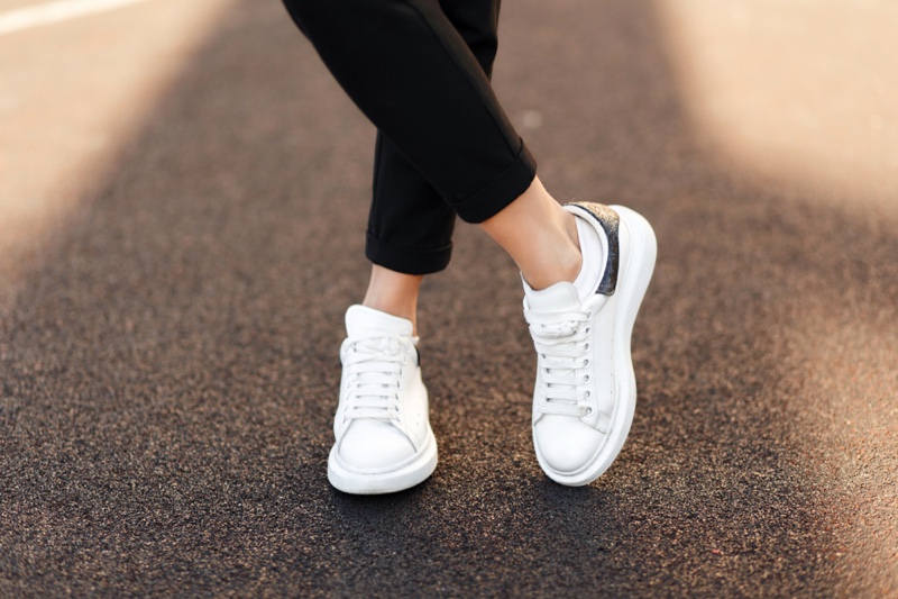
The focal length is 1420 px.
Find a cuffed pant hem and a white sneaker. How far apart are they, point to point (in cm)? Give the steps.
Cuffed pant hem: pixel (406, 257), depth ~ 140.3 cm
White sneaker: pixel (589, 351), depth ~ 135.9 cm
Gap in the image plane ~ 19.9 cm
Depth gap = 140.3 - 135.9 = 4.4 cm
Total distance = sqrt(gap in the image plane**2 + depth gap**2) = sqrt(19.9**2 + 4.4**2) = 20.4 cm
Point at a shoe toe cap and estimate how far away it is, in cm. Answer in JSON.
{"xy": [374, 445], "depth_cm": 136.6}
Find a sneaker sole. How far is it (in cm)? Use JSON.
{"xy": [623, 334], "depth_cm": 138.6}
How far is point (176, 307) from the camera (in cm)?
174.3
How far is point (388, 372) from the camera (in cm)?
140.9
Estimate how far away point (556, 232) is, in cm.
133.4
